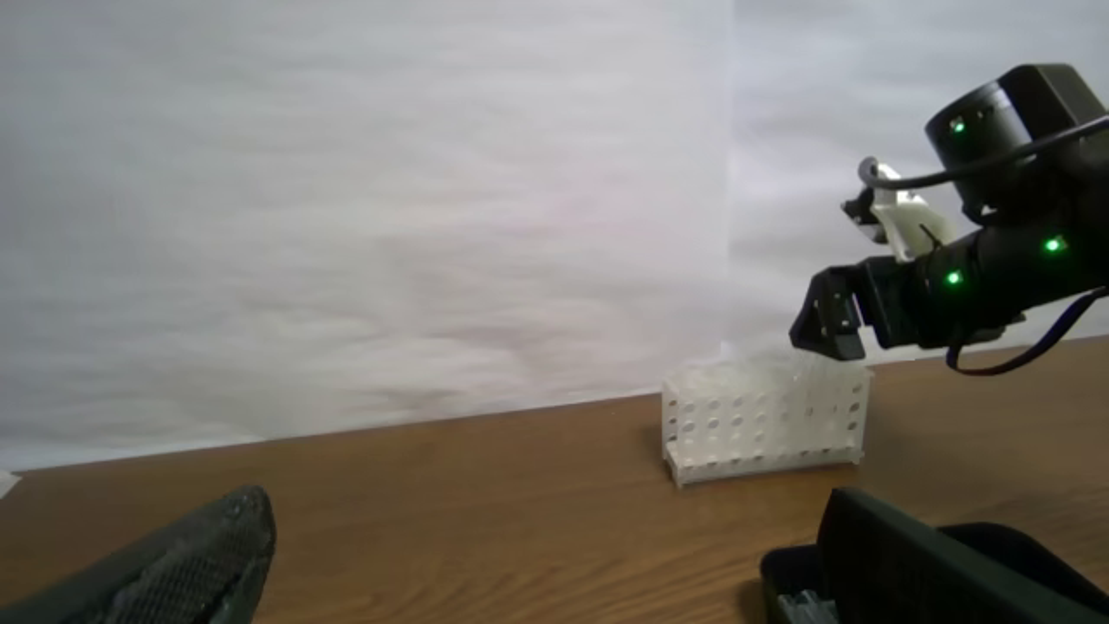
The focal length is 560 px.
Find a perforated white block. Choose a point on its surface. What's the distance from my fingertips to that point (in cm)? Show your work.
Where the fingertips would meet: pixel (543, 521), depth ≈ 9.6 cm
Perforated white block: pixel (768, 415), depth ≈ 50.9 cm
Forward = object depth − fingertip depth = 50.9 − 9.6 = 41.3 cm
Right of the fingertips ≈ 20.5 cm
Down from the fingertips ≈ 5.7 cm
Straight-line distance = √(forward² + right² + down²) = √(41.3² + 20.5² + 5.7²) = 46.5 cm
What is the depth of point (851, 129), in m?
0.615
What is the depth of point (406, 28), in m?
0.531
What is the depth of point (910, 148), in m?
0.631
